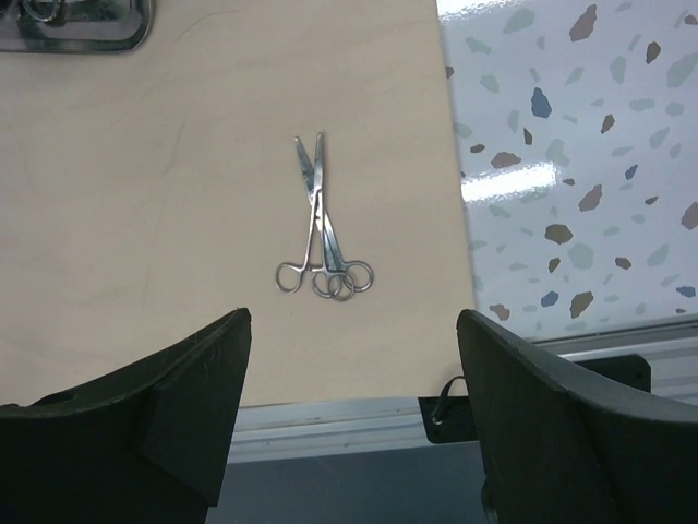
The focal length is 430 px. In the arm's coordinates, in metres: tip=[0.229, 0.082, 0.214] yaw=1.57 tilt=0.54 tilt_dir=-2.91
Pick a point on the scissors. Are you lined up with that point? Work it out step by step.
Scissors: pixel (338, 286)
Spot straight below the gripper: (392, 202)
Gap right in the picture ≈ -0.045 m
Gap up in the picture ≈ -0.075 m
Picture right, in the arm's axes = (cos(yaw), sin(yaw)) = (cos(1.57), sin(1.57)) = (0.001, 1.000)
Picture up, in the arm's axes = (-sin(yaw), cos(yaw)) = (-1.000, 0.001)
Move = gap right × picture right + gap up × picture up = -0.045 × (0.001, 1.000) + (-0.075) × (-1.000, 0.001) = (0.075, -0.045) m
Target = tip + move = (0.229, 0.082) + (0.075, -0.045) = (0.304, 0.037) m
Length of the move = √(0.075² + (-0.045)²) = 0.087 m
Lined up (within 0.02 m)? 0.087 ≥ 0.02, so no
